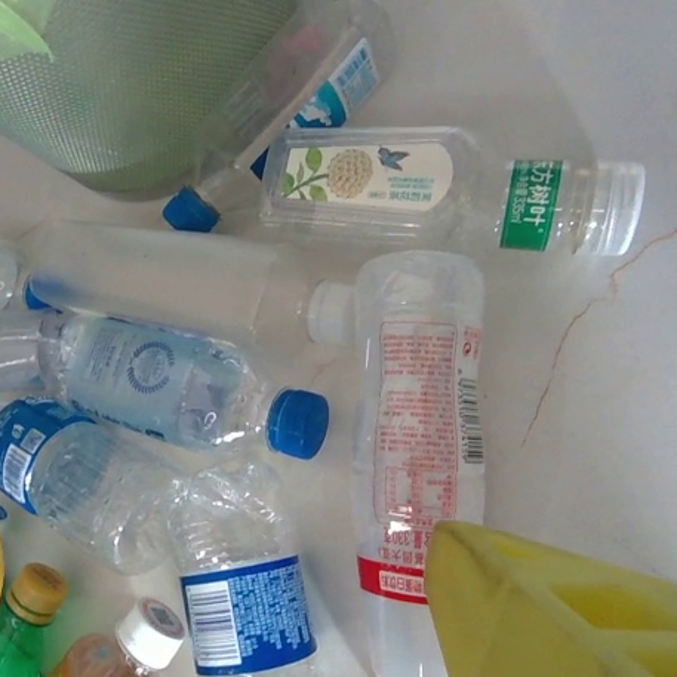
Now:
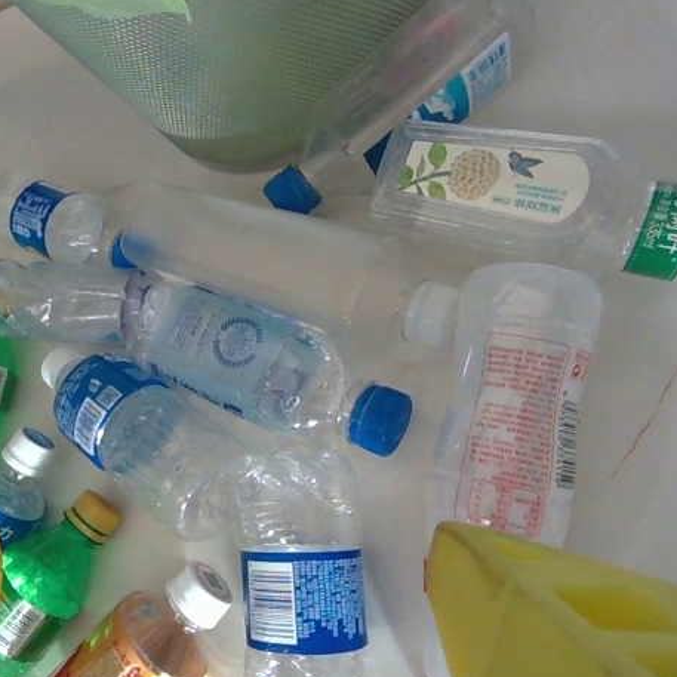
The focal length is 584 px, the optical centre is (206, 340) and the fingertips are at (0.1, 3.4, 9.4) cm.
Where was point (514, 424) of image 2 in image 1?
[416, 408]
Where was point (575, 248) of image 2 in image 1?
[451, 231]
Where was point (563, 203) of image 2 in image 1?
[433, 190]
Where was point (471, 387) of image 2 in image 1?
[374, 378]
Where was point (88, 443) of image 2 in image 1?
[17, 491]
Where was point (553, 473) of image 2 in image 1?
[459, 450]
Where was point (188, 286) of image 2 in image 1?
[100, 318]
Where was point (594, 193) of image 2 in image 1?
[459, 177]
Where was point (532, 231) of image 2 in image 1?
[409, 221]
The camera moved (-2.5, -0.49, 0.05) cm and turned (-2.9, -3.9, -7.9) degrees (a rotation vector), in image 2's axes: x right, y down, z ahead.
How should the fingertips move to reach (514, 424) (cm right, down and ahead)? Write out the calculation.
Same point in image 1: (416, 408)
Lens distortion: small
With the camera's turn undone = (416, 408) rotated by (2.9, 3.9, 7.9) degrees = (451, 411)
Disparity in x = 451 - 514 = -63 px
Pixels from centre = 451 - 206 = 245 px
Depth = (focal length · move right - pixels from centre · move ahead) / disparity = (584 · (-2.5) - 245 · 0.05) / (-63) = (-1460 - 12.25) / (-63) = -1472.25 / (-63) = 23.4 cm
Right of the camera = (x - centre x) · depth / focal length = (514 - 206) · 23.4 / 584 = 12.3 cm
Down from the camera = (y - centre y) · depth / focal length = (424 - 340) · 23.4 / 584 = 3.4 cm
From the fingertips = (right, down, depth) - fingertips = (12.3, 3.4, 23.4) - (0.1, 3.4, 9.4) = (12.2, 0.0, 14.0) cm
Between the fingers? no
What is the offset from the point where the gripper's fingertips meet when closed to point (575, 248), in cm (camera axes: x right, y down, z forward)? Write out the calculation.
Same point in image 1: (451, 231)
Lens distortion: small
With the camera's turn undone = (451, 231) rotated by (2.9, 3.9, 7.9) degrees = (517, 235)
Disparity in x = 517 - 575 = -58 px
Pixels from centre = 517 - 206 = 311 px
Depth = (focal length · move right - pixels from centre · move ahead) / disparity = (584 · (-2.5) - 311 · 0.05) / (-58) = (-1460 - 15.55) / (-58) = -1475.55 / (-58) = 25.4 cm
Right of the camera ≈ 16.2 cm
Down from the camera ≈ -4.1 cm
From the fingertips = (right, down, depth) - fingertips = (16.2, -4.1, 25.4) - (0.1, 3.4, 9.4) = (16.1, -7.5, 16.0) cm
Between the fingers? no
